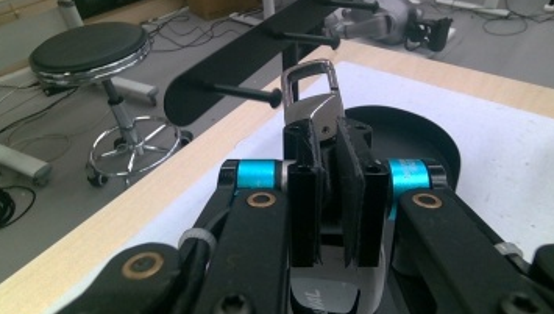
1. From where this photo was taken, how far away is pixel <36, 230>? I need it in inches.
about 45.4 in
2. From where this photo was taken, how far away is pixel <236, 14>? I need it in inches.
about 99.4 in
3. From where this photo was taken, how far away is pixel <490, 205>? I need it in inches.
about 12.9 in
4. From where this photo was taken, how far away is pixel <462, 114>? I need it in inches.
about 17.1 in
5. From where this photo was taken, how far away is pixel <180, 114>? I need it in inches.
about 6.1 in
